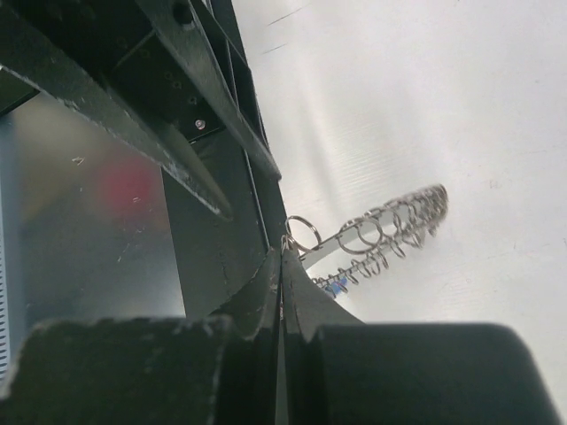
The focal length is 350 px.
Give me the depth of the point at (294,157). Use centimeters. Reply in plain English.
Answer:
44.0 cm from the camera.
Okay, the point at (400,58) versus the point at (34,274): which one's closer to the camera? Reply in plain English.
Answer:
The point at (400,58) is closer to the camera.
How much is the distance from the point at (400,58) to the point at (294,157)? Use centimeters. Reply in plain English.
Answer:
I get 17.2 cm.
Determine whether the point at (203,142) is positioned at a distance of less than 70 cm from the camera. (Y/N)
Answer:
Y
